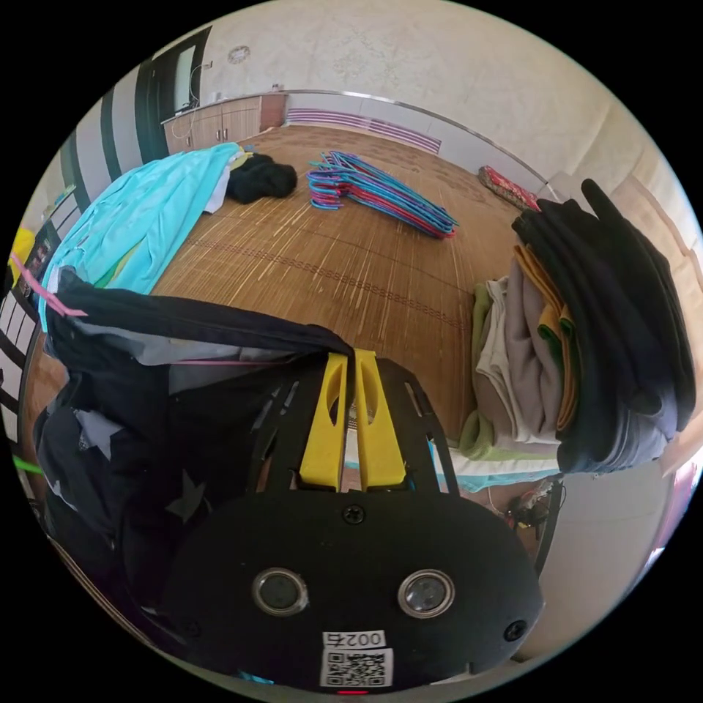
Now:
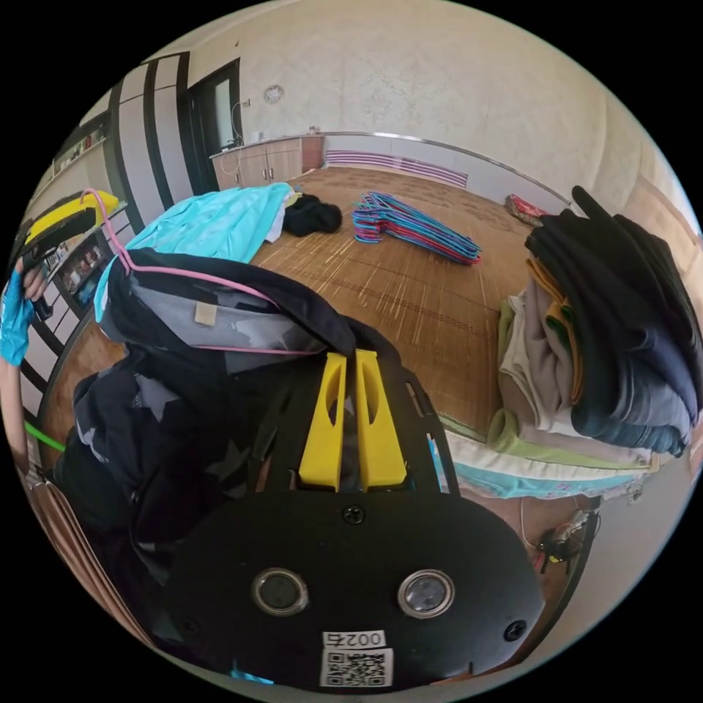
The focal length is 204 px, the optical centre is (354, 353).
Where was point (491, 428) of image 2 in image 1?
[463, 433]
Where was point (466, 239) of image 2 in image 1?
[440, 209]
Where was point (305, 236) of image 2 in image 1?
[252, 203]
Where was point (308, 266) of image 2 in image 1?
[253, 241]
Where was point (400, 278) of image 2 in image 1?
[363, 254]
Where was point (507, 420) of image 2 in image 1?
[482, 428]
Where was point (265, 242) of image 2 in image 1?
[204, 213]
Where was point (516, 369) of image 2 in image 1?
[494, 370]
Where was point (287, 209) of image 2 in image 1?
[232, 171]
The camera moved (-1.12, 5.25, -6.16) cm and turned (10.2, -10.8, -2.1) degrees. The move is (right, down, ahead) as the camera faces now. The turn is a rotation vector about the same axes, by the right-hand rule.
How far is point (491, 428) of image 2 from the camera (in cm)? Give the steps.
In image 1: (463, 433)
Lens distortion: too large to triangulate
Depth: about 27.3 cm
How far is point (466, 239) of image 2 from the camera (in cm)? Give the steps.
In image 1: (440, 209)
Lens distortion: too large to triangulate
Depth: about 50.0 cm
